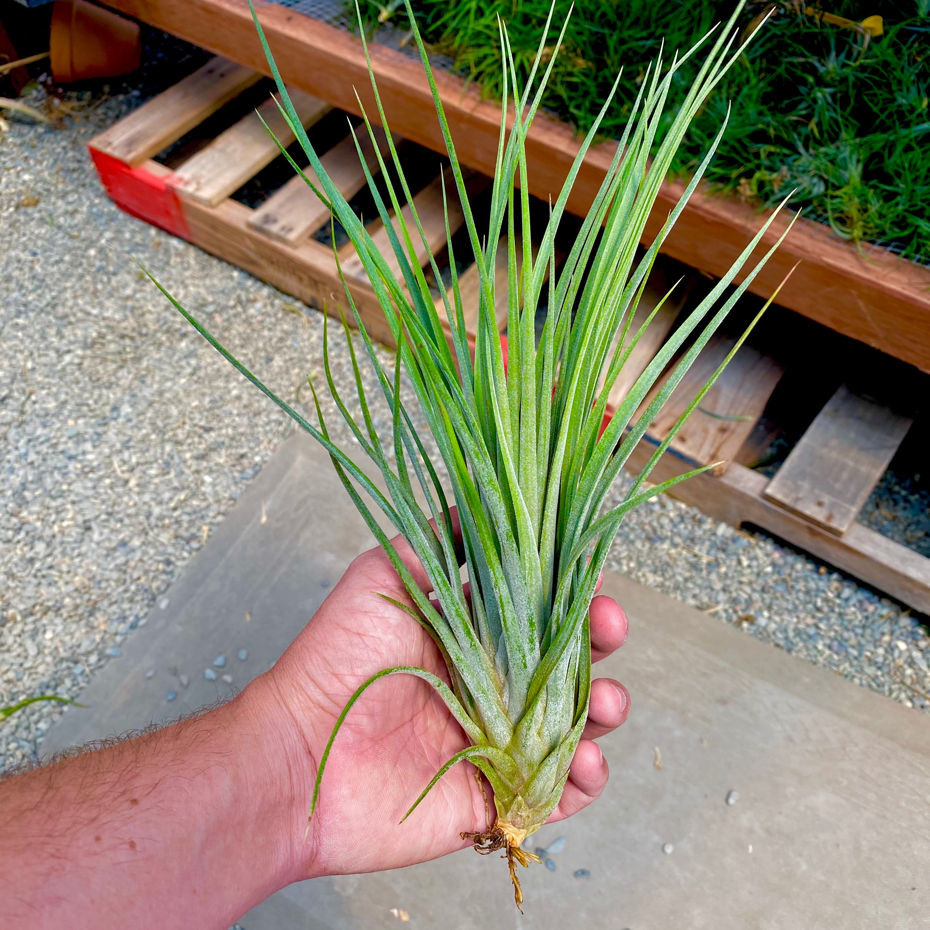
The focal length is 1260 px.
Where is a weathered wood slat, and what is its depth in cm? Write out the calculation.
Location: (176, 112)
Edges: (107, 153), (250, 69)
Apparent span = √((250 - 107)² + (153 - 69)²) = 166 px
True span ≈ 27.0 cm
Depth = focal length × true span / apparent span = 1260 × 27.0 / 166 = 204.9 cm
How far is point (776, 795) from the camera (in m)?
1.54
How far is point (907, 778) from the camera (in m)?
1.54
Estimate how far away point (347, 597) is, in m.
1.25
